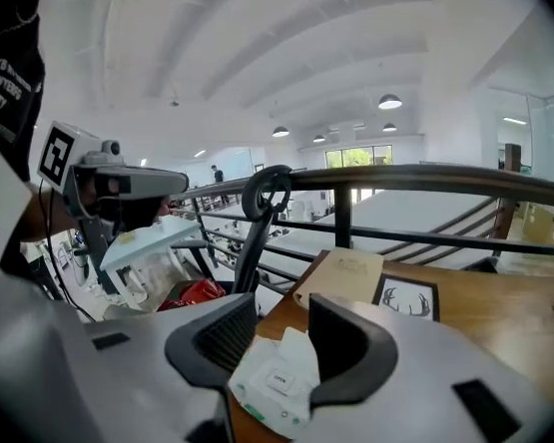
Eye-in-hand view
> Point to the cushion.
This image doesn't seem to have a cushion in it.
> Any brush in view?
no
> From the camera, how far is the metal railing located at column 411, row 182? Round it.
about 0.3 m
> How far into the scene is the spot at pixel column 224, row 100, counting from the camera? Round it.
about 3.6 m
